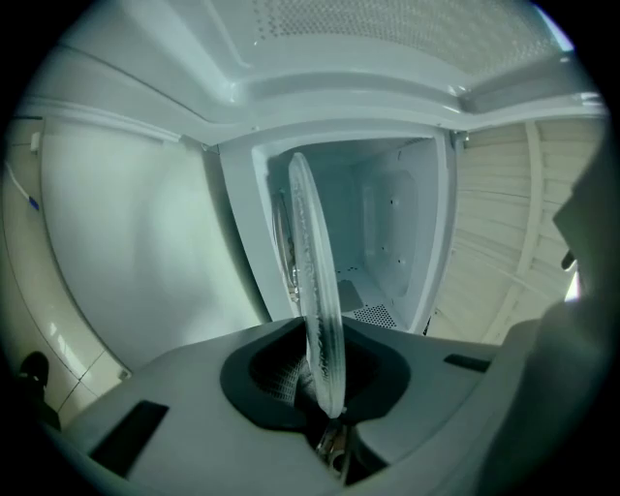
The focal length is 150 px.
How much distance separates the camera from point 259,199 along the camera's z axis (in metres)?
0.12

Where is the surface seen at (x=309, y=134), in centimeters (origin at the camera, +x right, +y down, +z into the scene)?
(-0.2, -9.1, 10.1)

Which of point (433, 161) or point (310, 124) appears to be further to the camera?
point (433, 161)

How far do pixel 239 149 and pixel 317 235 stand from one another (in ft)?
0.31

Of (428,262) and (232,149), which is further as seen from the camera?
(428,262)

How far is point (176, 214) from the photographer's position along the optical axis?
8.4 cm

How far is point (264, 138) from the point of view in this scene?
9.6 centimetres

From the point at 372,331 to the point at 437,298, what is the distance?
213 millimetres

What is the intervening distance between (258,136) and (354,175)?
0.29 metres

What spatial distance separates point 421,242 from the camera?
171 millimetres

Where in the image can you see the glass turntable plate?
[315,290]

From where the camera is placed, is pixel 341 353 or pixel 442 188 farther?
pixel 442 188

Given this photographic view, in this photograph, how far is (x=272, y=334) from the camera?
7.6cm

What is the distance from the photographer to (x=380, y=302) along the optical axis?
282 millimetres

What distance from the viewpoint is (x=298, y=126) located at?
90 mm

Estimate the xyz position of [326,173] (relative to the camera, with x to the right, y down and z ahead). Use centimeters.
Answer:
(3.6, -17.3, 32.5)

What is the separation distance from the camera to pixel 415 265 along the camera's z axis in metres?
0.19
